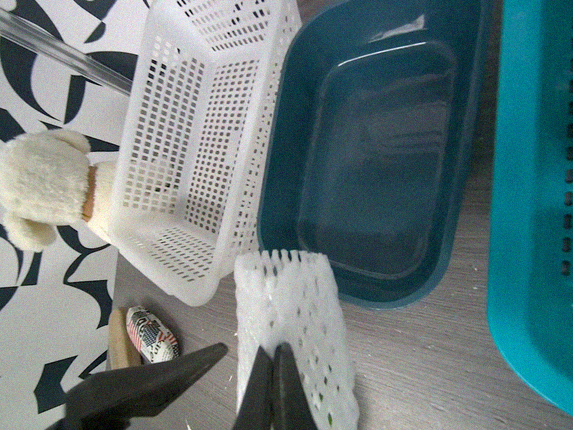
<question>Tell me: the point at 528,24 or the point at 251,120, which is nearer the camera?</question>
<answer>point at 528,24</answer>
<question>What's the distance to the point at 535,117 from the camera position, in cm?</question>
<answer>11.3</answer>
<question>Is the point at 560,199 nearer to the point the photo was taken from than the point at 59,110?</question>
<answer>yes</answer>
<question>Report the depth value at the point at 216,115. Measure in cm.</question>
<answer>38.7</answer>
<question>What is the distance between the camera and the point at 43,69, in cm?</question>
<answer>48.1</answer>
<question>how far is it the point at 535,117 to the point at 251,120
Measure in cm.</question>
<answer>17.6</answer>
